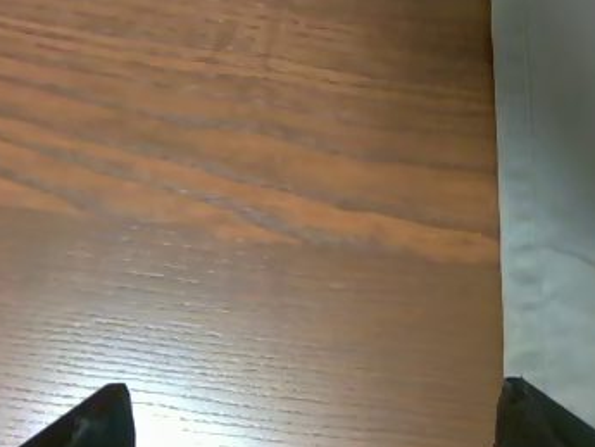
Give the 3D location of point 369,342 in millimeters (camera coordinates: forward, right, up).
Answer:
(277, 36, -59)

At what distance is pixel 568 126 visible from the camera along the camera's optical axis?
0.275m

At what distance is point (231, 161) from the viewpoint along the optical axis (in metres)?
0.277

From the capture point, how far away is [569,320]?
27.4 centimetres

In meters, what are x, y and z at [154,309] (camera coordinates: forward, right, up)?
(0.276, -0.070, -0.042)

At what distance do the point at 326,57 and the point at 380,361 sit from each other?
153 millimetres

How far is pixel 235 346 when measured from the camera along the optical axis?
0.907ft

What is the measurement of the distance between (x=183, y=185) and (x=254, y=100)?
54mm

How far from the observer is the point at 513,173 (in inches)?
10.87

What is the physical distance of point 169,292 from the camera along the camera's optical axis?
276 mm

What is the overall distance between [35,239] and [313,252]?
13.6 centimetres

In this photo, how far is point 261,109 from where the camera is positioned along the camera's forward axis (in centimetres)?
27.7

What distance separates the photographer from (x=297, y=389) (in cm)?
27.7

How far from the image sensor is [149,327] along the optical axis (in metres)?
0.276

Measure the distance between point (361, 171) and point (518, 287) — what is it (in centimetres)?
9.7

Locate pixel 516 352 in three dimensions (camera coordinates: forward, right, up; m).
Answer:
(0.275, 0.109, -0.064)

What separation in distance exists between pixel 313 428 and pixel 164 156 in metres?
0.153

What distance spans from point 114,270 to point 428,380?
164 millimetres
